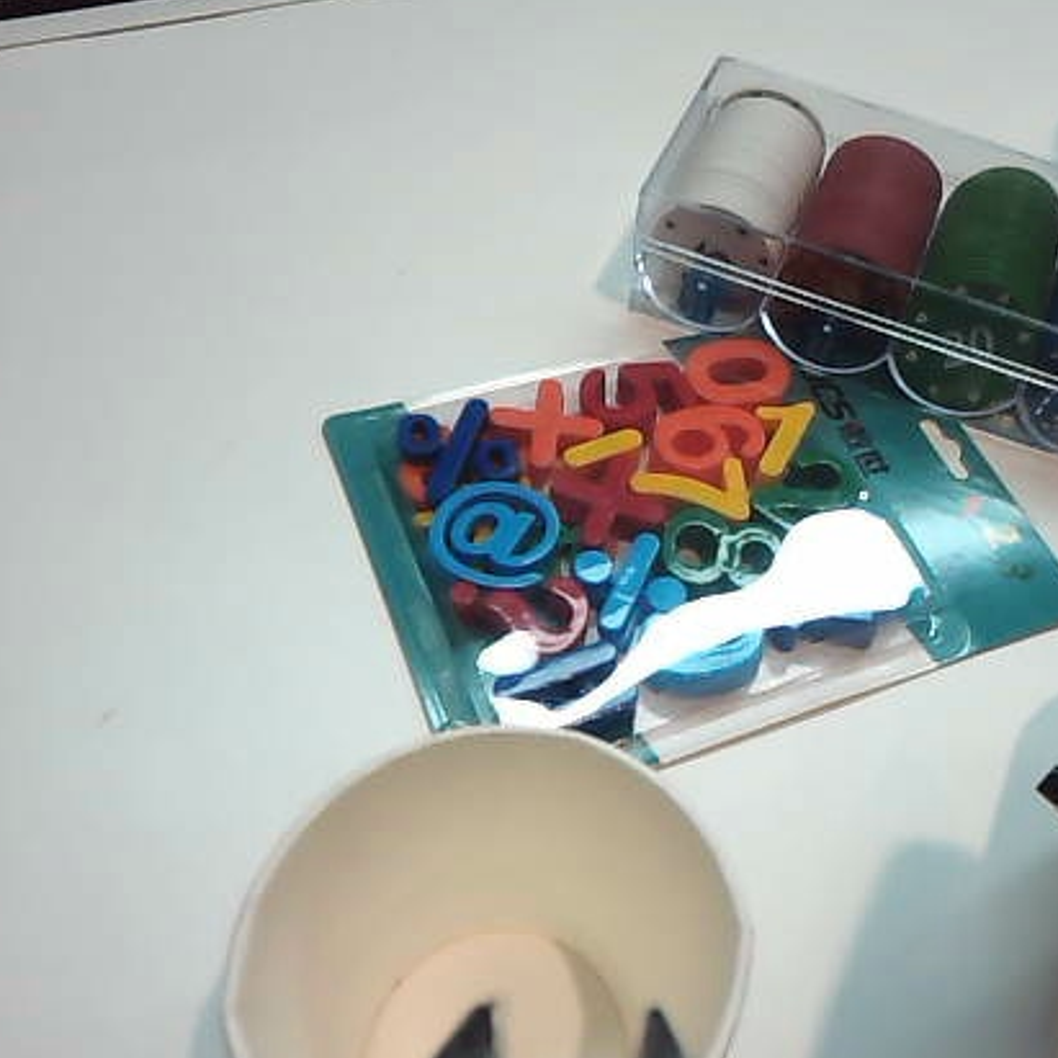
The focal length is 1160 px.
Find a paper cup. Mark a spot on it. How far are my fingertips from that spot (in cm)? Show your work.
Where the fingertips would meet: pixel (566, 1056), depth ≈ 9.5 cm
Paper cup: pixel (302, 855), depth ≈ 17.8 cm
Forward = object depth − fingertip depth = 17.8 − 9.5 = 8.3 cm
Right of the fingertips ≈ -4.8 cm
Down from the fingertips ≈ 0.3 cm
Total distance = √(forward² + right² + down²) = √(8.3² + (-4.8)² + 0.3²) = 9.6 cm
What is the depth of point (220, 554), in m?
0.299
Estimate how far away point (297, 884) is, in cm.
17.8
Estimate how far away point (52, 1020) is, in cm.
23.7
